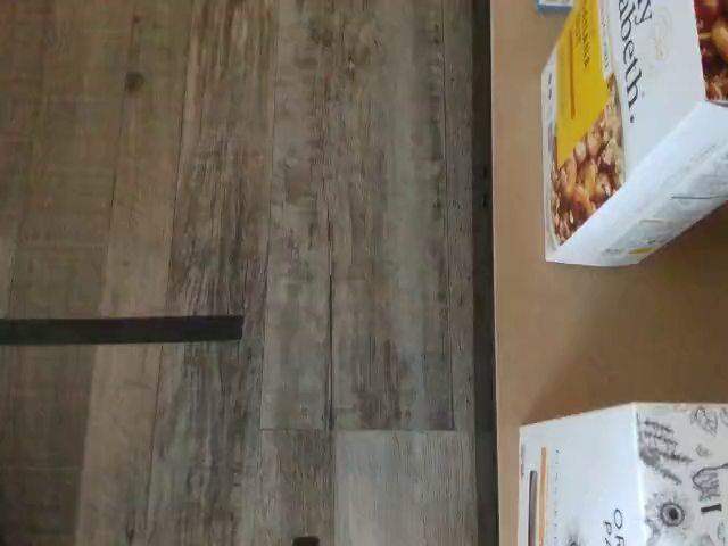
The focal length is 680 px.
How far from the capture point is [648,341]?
42.2cm

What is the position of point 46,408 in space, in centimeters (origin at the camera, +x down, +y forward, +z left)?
(8.5, 47.8, 22.7)

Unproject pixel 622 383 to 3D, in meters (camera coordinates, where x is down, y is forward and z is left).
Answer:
(0.059, 0.416, -0.150)

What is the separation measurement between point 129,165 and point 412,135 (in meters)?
0.218

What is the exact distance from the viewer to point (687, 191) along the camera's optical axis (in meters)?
0.309

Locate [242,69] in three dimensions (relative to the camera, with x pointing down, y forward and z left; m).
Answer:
(-0.171, 0.547, 0.104)

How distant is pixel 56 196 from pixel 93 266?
6.4 cm

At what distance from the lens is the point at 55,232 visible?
1.676 ft

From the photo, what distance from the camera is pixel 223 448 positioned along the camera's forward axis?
0.474 meters

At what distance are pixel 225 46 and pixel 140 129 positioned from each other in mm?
96

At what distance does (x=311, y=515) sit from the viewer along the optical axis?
0.464m

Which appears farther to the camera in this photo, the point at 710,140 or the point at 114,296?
the point at 114,296

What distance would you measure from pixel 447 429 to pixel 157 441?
0.658 ft

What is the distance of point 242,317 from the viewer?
0.496 meters

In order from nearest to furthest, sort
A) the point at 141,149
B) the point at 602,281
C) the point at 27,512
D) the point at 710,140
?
the point at 710,140, the point at 602,281, the point at 27,512, the point at 141,149

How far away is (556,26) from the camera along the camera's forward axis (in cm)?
47.3

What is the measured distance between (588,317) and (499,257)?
0.215 ft

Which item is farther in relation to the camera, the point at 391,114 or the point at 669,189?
the point at 391,114

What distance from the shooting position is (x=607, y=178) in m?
0.326

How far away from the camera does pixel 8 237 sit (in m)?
0.510

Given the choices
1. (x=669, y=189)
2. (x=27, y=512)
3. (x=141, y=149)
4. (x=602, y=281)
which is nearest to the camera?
(x=669, y=189)

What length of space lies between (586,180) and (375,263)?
193 mm

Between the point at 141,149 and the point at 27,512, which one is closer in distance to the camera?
the point at 27,512
